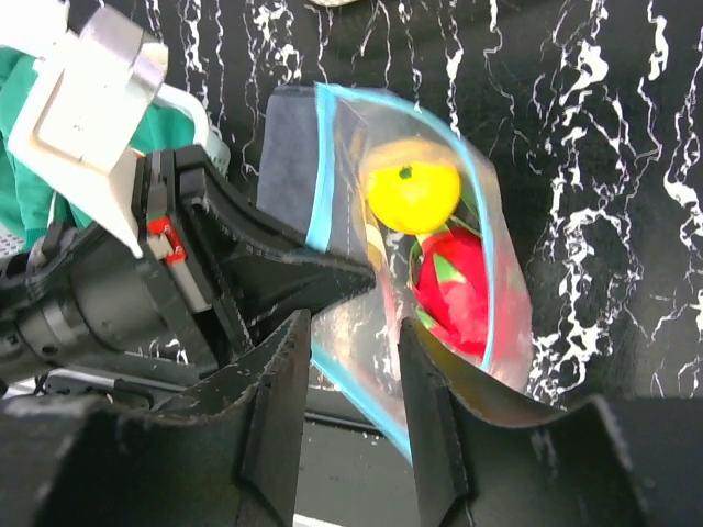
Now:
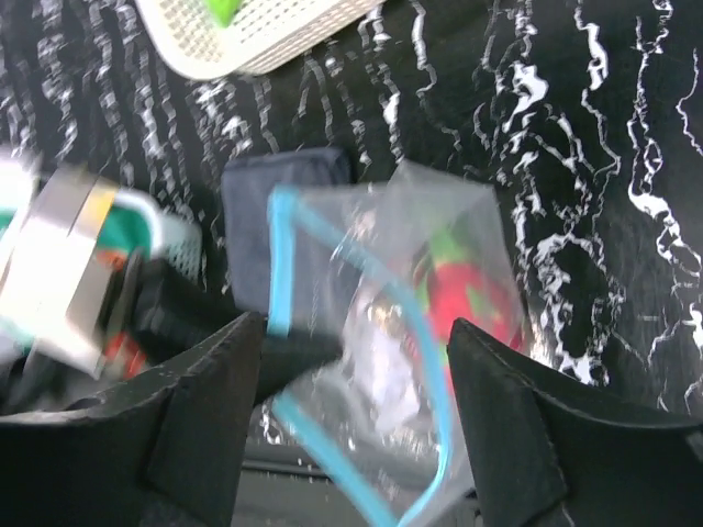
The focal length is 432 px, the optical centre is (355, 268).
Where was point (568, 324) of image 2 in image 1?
[584, 295]
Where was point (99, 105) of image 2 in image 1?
[144, 6]
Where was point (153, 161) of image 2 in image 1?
[191, 74]
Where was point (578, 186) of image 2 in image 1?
[619, 166]
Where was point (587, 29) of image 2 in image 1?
[656, 22]
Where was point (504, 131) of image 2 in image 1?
[560, 103]
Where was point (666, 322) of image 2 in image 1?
[674, 303]
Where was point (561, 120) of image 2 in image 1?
[615, 102]
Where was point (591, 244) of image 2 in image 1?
[620, 222]
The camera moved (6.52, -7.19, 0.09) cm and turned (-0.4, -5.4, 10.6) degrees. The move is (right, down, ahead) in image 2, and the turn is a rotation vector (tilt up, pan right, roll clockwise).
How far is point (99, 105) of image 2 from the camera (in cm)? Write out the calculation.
In image 1: (144, 6)
Lens distortion: small
Without the rotation = (144, 6) rotated by (0.4, 5.4, -10.6) degrees = (149, 52)
Parallax in y = 52 - 105 = -53 px
Pixels from centre = 52 - 268 = -216 px
Depth = (focal length * move down - pixels from centre * move ahead) / parallax = (432 * (-7.19) - (-216) * 0.09) / (-53) = (-3106.08 - (-19.44)) / (-53) = -3086.64 / (-53) = 58.2 cm
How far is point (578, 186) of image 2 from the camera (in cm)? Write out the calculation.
In image 1: (619, 166)
Lens distortion: small
Without the rotation = (619, 166) rotated by (0.4, 5.4, -10.6) degrees = (653, 102)
Parallax in y = 102 - 186 = -84 px
Pixels from centre = 102 - 268 = -166 px
Depth = (focal length * move down - pixels from centre * move ahead) / parallax = (432 * (-7.19) - (-166) * 0.09) / (-84) = (-3106.08 - (-14.94)) / (-84) = -3091.14 / (-84) = 36.8 cm
